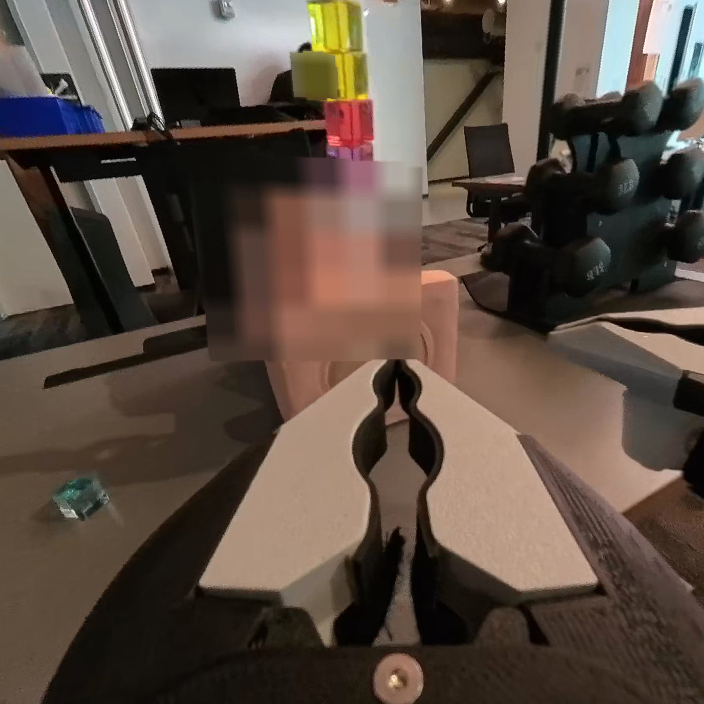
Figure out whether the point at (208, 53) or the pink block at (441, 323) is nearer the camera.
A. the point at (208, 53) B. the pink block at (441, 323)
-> B
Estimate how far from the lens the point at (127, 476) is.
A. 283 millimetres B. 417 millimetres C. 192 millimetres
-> B
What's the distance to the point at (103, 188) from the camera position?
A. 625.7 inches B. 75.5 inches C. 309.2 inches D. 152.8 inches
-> D
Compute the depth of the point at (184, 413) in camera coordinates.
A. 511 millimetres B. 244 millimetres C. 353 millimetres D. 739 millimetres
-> A
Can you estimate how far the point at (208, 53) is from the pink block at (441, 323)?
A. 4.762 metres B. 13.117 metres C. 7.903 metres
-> A
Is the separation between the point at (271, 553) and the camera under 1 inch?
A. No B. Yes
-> A
